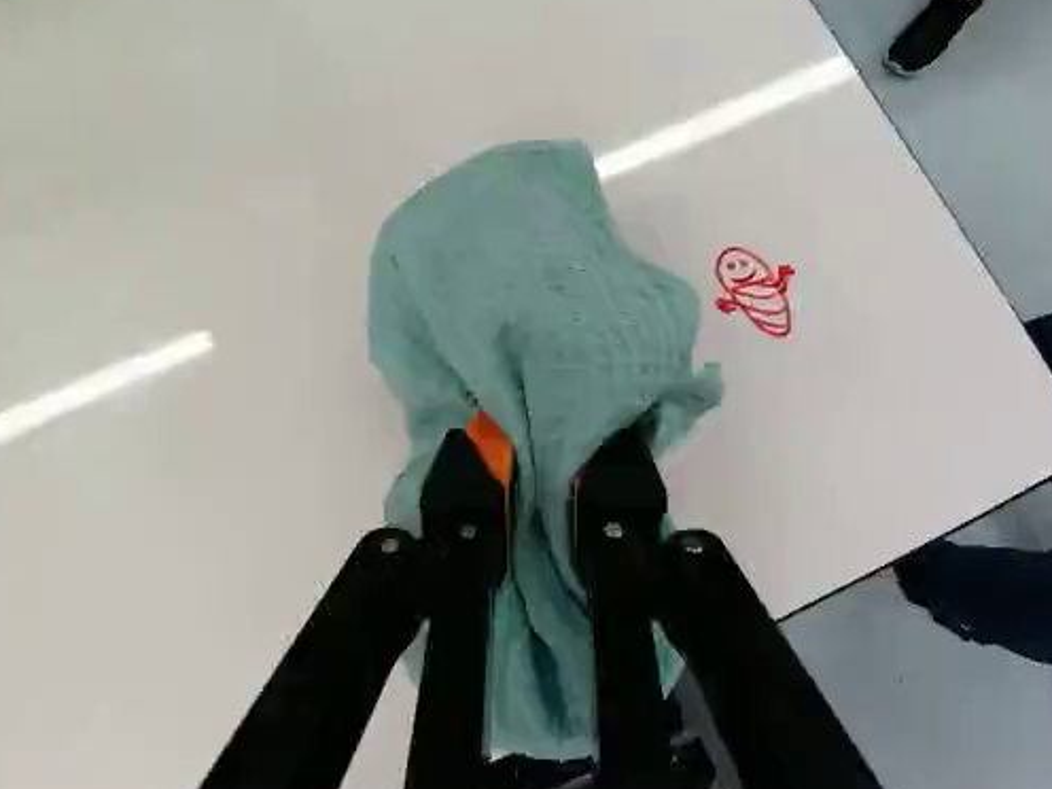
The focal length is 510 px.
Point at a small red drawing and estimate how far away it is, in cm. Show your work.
Location: (756, 289)
Edges: (717, 277), (788, 304)
Size in pixels = sqrt((788 - 717)**2 + (304 - 277)**2) = 76 px
True size ~ 4.4 cm
Distance = focal length * true size / size in pixels = 510 * 4.4 / 76 = 29.5 cm
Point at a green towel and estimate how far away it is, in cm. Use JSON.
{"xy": [514, 310], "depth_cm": 13.4}
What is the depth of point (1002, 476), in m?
0.272
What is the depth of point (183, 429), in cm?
29.6
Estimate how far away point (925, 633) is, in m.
0.951
